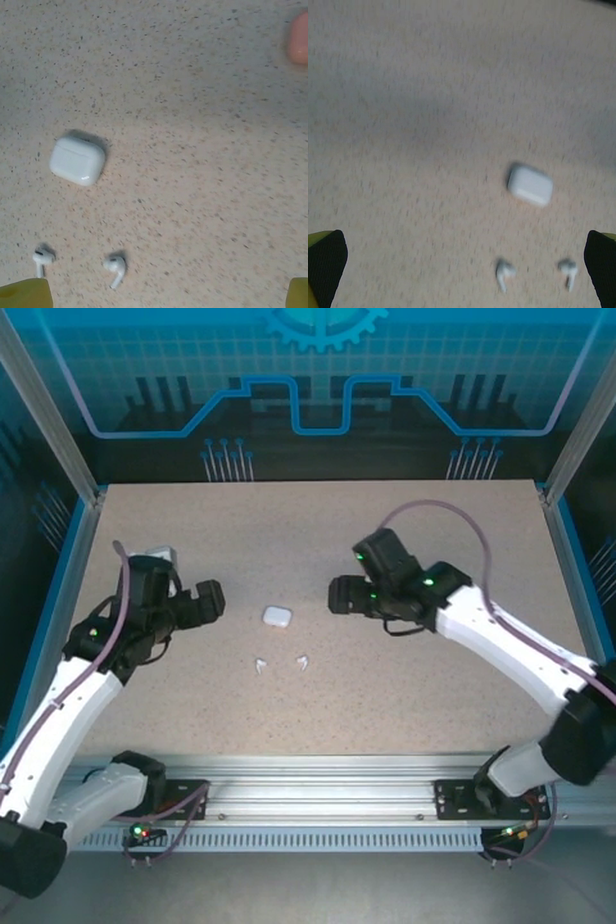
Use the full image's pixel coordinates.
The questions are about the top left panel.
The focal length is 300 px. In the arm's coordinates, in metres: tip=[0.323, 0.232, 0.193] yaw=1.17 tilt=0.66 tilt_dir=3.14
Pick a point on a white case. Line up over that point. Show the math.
White case: pixel (78, 158)
Going straight down, the gripper lands at: (225, 249)
Error right in the image ≈ -0.141 m
Error up in the image ≈ 0.089 m
Image right, in the arm's axes = (cos(yaw), sin(yaw)) = (cos(1.17), sin(1.17)) = (0.390, 0.921)
Image up, in the arm's axes = (-sin(yaw), cos(yaw)) = (-0.921, 0.390)
Move = error right × image right + error up × image up = -0.141 × (0.390, 0.921) + 0.089 × (-0.921, 0.390) = (-0.137, -0.095) m
Target = tip + move = (0.323, 0.232) + (-0.137, -0.095) = (0.186, 0.137) m
Distance to move = √((-0.137)² + (-0.095)²) = 0.167 m
Lined up to begin with (within 0.02 m)? 0.167 ≥ 0.02, so no
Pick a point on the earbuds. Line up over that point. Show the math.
Earbuds: pixel (116, 269)
Going straight down, the gripper lands at: (225, 249)
Error right in the image ≈ -0.102 m
Error up in the image ≈ -0.018 m
Image right, in the arm's axes = (cos(yaw), sin(yaw)) = (cos(1.17), sin(1.17)) = (0.390, 0.921)
Image up, in the arm's axes = (-sin(yaw), cos(yaw)) = (-0.921, 0.390)
Move = error right × image right + error up × image up = -0.102 × (0.390, 0.921) + (-0.018) × (-0.921, 0.390) = (-0.023, -0.101) m
Target = tip + move = (0.323, 0.232) + (-0.023, -0.101) = (0.300, 0.131) m
Distance to move = √((-0.023)² + (-0.101)²) = 0.104 m
Lined up to begin with (within 0.02 m)? 0.104 ≥ 0.02, so no
